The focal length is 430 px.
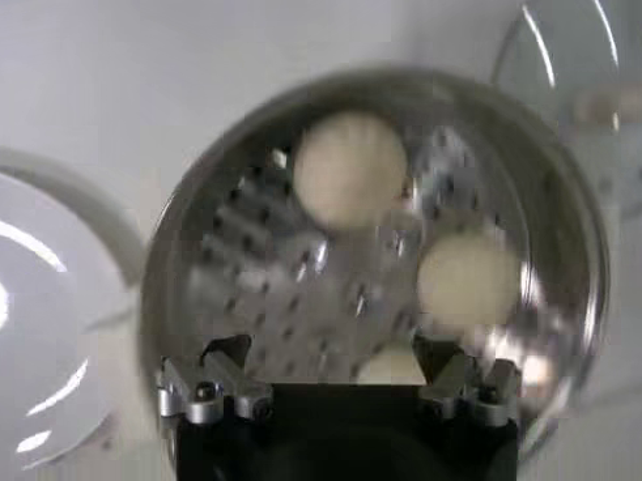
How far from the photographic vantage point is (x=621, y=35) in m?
0.504

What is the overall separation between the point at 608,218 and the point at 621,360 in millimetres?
182

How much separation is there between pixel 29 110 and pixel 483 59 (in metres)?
0.474

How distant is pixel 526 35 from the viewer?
48.4 centimetres

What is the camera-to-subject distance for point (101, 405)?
0.481 meters

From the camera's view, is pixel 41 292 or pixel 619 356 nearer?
pixel 41 292

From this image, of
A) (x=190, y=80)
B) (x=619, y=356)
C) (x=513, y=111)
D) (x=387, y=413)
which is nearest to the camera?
(x=387, y=413)

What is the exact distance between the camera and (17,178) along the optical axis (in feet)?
1.351

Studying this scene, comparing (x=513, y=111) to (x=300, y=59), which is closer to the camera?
(x=513, y=111)

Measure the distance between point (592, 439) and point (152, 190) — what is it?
0.539 meters

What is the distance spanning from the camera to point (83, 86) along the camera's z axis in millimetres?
408

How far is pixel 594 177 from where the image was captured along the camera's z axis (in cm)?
54.1

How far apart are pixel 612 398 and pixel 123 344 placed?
566 millimetres

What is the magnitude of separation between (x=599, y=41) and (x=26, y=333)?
2.366 feet

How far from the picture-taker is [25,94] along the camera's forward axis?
400mm

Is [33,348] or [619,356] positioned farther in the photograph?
[619,356]

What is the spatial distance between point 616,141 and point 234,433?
1.933 ft

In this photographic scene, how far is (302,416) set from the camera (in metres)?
0.149

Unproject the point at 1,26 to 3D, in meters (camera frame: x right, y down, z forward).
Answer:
(-0.294, -0.196, 0.385)

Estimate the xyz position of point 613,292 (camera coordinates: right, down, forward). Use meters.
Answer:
(0.398, 0.070, 0.585)

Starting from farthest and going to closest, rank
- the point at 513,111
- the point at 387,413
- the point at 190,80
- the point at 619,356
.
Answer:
1. the point at 619,356
2. the point at 190,80
3. the point at 513,111
4. the point at 387,413

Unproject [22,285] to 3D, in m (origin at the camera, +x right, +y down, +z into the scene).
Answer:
(-0.311, 0.047, 0.436)

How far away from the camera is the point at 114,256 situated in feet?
1.452
